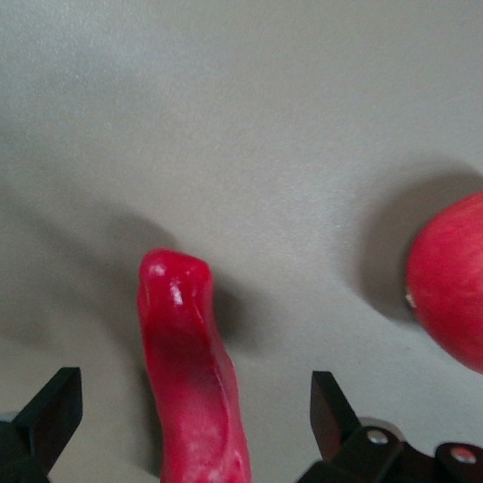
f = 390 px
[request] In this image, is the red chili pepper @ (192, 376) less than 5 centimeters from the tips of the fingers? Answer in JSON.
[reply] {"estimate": true}
